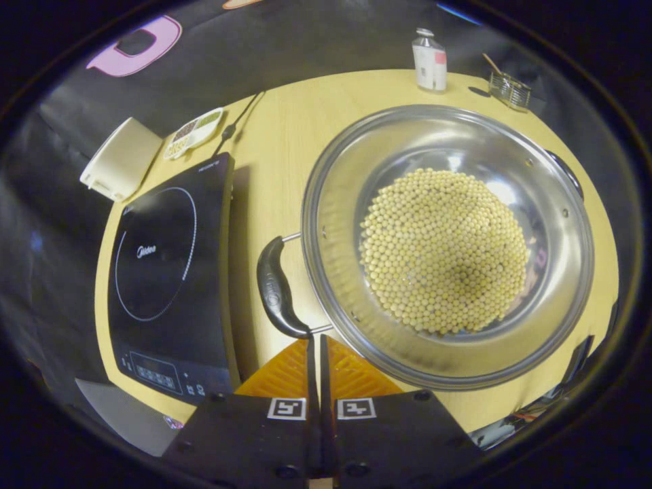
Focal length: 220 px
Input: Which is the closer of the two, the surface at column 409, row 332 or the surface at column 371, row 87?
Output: the surface at column 409, row 332
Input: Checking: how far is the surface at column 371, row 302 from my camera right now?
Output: 178 mm
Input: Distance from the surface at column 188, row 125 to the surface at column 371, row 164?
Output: 508 mm
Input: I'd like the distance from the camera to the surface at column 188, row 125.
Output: 394 mm
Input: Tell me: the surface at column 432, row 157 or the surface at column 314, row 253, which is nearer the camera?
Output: the surface at column 314, row 253
